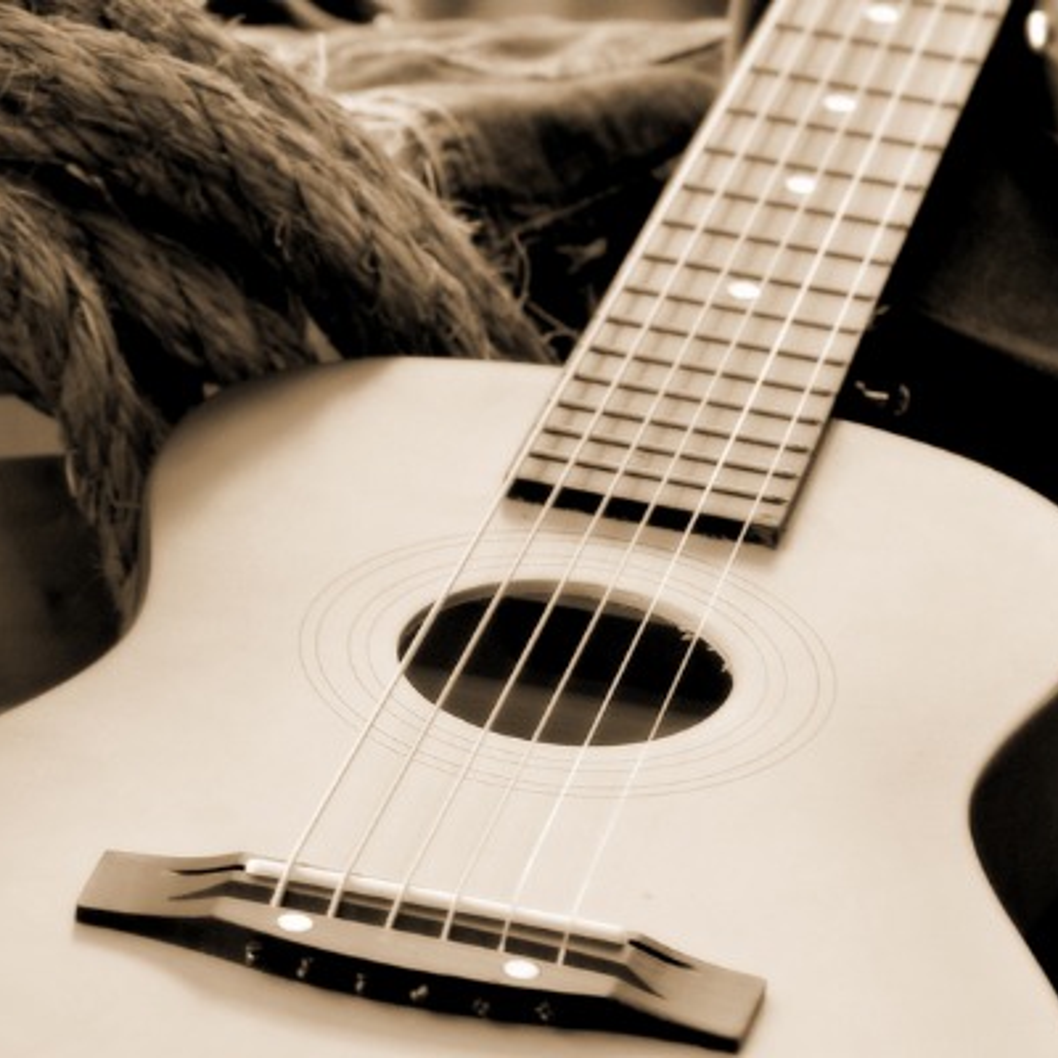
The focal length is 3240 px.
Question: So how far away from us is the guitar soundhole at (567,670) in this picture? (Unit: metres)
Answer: 0.902m.

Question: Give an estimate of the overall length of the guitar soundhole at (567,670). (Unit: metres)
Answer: 0.094m.

